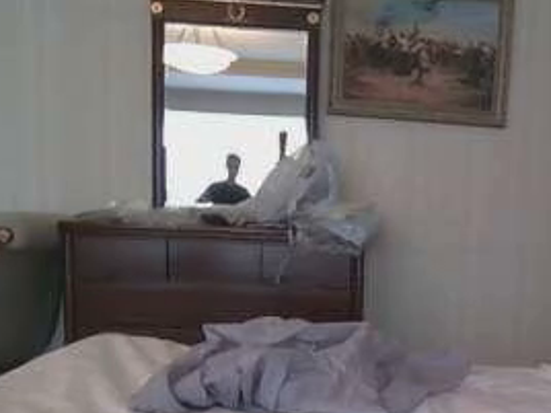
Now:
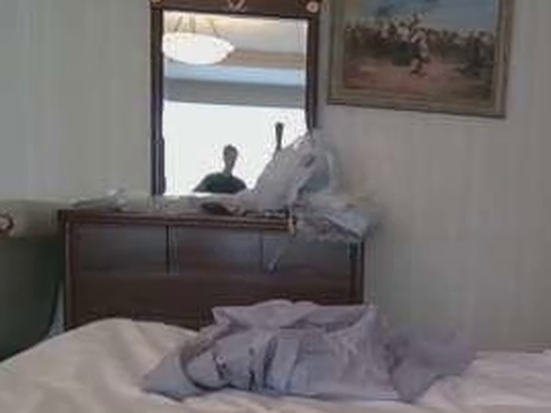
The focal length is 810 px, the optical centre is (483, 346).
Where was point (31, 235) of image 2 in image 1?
[32, 247]
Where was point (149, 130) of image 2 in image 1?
[150, 141]
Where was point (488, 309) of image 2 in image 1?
[489, 319]
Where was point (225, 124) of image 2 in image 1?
[228, 133]
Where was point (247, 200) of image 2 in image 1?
[247, 211]
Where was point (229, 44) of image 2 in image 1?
[231, 54]
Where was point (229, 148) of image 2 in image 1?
[232, 157]
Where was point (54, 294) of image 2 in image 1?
[55, 306]
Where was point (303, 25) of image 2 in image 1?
[303, 36]
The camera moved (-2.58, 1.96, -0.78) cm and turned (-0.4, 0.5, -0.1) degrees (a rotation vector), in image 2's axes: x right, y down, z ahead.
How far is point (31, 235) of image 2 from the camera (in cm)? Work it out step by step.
In image 1: (32, 247)
Lens distortion: small
Corrected for the turn = (32, 247) rotated by (0.4, -0.5, 0.1) degrees = (22, 240)
Parallax in x = 22 - 31 = -9 px, too small to triangulate
Depth by eye ≈ 290.0 cm
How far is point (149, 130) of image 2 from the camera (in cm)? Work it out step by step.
In image 1: (150, 141)
Lens distortion: small
Corrected for the turn = (150, 141) rotated by (0.4, -0.5, 0.1) degrees = (141, 134)
Parallax in x = 141 - 149 = -8 px, too small to triangulate
Depth by eye ≈ 347.6 cm
